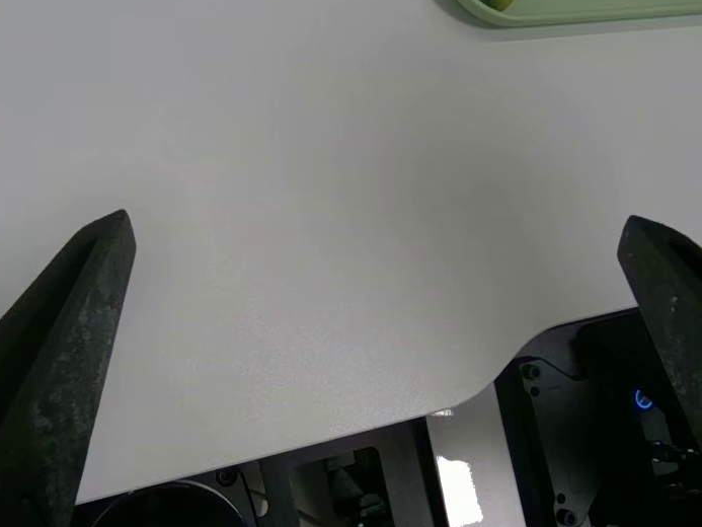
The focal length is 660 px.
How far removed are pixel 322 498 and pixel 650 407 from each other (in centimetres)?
23.8

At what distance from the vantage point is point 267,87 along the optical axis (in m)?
0.282

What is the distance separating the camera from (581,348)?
448 millimetres

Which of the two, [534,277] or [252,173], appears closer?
[252,173]

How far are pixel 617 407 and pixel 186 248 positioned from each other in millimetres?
324

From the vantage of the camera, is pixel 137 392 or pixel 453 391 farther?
pixel 453 391

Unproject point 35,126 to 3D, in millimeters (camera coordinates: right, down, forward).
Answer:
(-125, -54, 253)

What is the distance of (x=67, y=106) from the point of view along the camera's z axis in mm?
257

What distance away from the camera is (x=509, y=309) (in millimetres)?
302

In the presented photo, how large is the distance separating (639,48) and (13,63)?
0.986 ft

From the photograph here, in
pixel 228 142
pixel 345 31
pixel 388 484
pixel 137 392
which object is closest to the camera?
pixel 137 392

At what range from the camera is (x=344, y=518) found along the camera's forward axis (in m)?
0.372

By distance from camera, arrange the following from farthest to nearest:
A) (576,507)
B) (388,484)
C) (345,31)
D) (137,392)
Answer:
(576,507) → (388,484) → (345,31) → (137,392)

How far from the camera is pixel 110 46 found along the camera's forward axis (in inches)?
10.43

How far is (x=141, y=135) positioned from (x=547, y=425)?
312 millimetres

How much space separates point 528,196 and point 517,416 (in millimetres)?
171

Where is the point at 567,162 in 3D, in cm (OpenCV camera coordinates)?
(10.5, -4.9, 32.1)

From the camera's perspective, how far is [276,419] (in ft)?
0.870

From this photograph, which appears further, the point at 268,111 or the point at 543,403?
the point at 543,403

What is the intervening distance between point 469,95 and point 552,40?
2.29 inches

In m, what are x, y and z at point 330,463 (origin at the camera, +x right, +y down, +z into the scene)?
(-0.012, 0.114, 0.374)

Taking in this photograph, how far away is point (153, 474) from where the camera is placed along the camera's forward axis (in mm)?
249

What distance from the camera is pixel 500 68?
0.317 m
